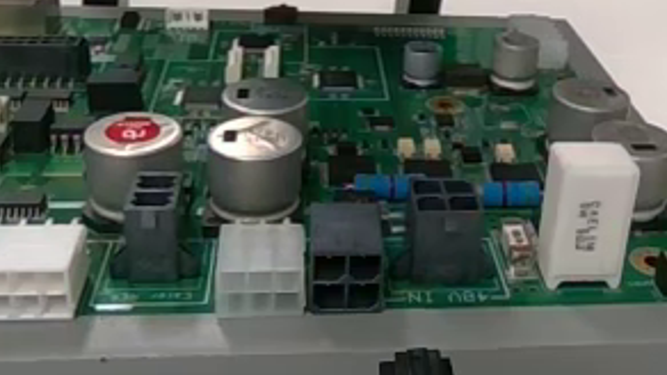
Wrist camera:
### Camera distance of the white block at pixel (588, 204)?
Around 154mm.

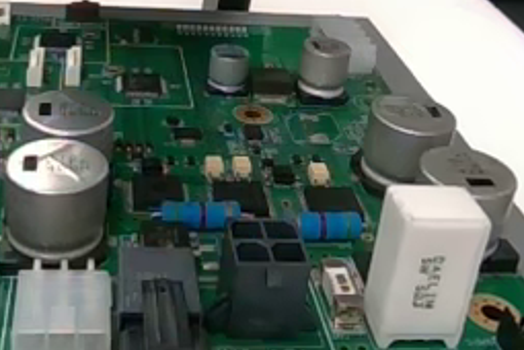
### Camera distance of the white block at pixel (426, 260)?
Around 121mm.

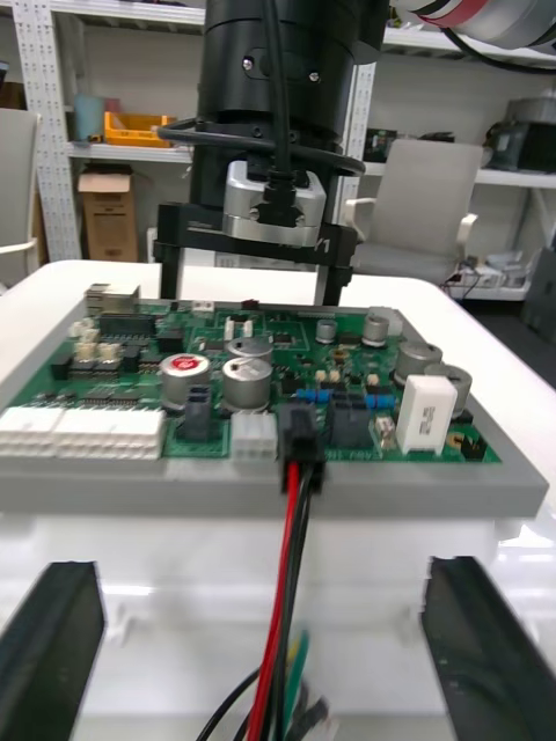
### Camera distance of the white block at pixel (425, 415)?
Around 145mm.

